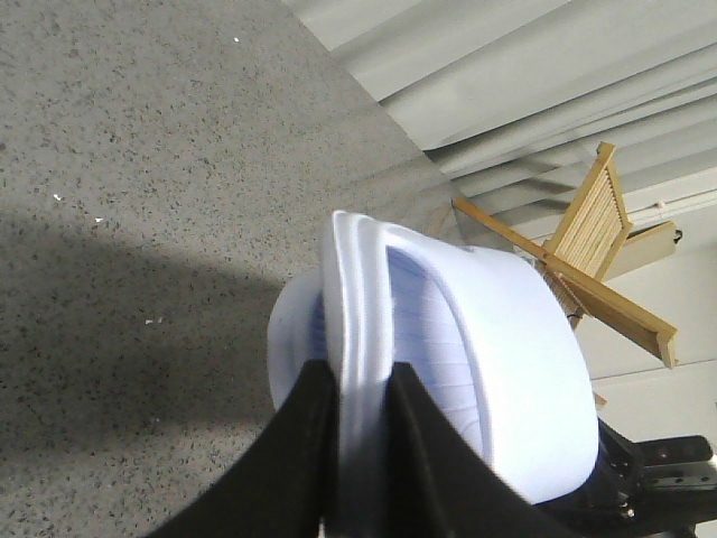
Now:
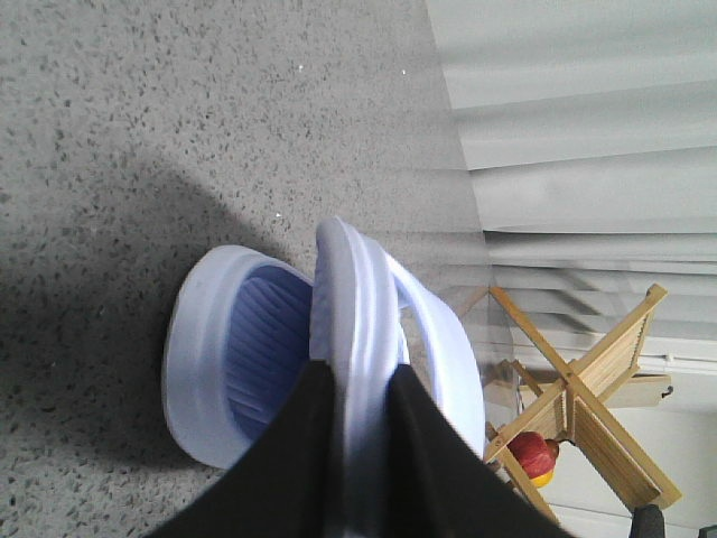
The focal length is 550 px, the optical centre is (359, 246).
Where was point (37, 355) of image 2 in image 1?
out of view
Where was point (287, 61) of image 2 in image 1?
[58, 83]
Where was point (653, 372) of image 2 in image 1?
[652, 224]
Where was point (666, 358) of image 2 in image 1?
[657, 206]
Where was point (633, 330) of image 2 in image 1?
[600, 193]
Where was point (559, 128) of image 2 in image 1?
[438, 30]
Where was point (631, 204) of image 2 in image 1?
[544, 76]
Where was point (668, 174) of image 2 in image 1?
[562, 34]
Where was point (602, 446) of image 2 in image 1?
[604, 310]
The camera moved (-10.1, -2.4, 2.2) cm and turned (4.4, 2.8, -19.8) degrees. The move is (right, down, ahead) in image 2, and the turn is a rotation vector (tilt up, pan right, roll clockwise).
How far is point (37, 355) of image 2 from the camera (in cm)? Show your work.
Same point in image 1: out of view, so can't triangulate
Depth ≈ 14.6 cm
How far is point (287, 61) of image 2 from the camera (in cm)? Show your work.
Same point in image 1: (58, 83)
Lens distortion: small
Corrected for the turn = (58, 83) rotated by (-4.4, -2.8, 19.8) degrees = (98, 28)
Shift in x = 98 − 287 = -189 px
Pixels from centre = 98 − 359 = -261 px
Depth = (focal length × move right − pixels from centre × move ahead) ÷ shift = (550 × (-10.1) − (-261) × 2.2) ÷ (-189) = (-5555 − (-574.2)) ÷ (-189) = -4980.8 ÷ (-189) = 26.4 cm
